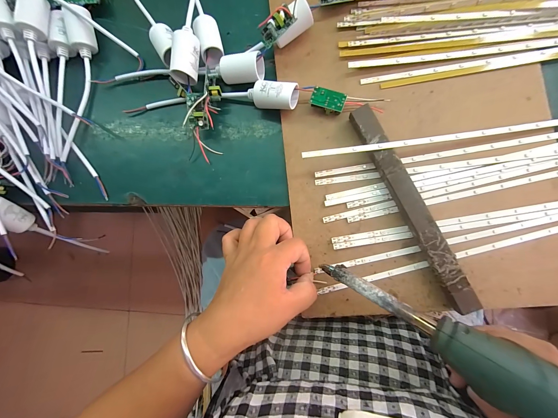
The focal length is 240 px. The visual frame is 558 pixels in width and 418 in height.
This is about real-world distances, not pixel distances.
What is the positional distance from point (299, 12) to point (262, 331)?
1.010ft

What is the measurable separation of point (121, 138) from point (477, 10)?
41.4cm

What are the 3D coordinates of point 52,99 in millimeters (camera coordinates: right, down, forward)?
(-275, -133, 289)

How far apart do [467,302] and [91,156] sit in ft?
1.453

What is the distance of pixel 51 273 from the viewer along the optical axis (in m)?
1.235

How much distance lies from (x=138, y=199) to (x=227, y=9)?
0.834 ft

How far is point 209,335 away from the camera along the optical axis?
0.194 meters

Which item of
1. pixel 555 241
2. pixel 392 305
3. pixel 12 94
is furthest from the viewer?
pixel 12 94

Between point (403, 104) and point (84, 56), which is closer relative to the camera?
point (403, 104)

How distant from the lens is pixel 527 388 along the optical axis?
0.137 metres

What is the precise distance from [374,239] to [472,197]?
0.348 feet

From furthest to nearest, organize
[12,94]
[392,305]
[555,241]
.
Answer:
[12,94] → [555,241] → [392,305]

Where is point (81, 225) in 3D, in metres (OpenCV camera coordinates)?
(-0.971, 0.083, 1.169)

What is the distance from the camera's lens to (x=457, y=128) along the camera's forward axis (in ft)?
0.778

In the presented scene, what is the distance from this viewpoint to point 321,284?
251 mm

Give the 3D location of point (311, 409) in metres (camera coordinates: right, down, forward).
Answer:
(0.023, 0.145, 0.172)

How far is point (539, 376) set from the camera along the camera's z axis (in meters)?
0.138

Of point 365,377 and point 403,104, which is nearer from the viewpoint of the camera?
point 365,377

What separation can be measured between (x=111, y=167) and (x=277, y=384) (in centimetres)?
30.5

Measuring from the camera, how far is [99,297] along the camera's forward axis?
124.5 centimetres

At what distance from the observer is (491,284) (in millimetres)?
231

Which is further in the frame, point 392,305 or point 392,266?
point 392,266

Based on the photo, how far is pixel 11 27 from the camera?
26.8cm
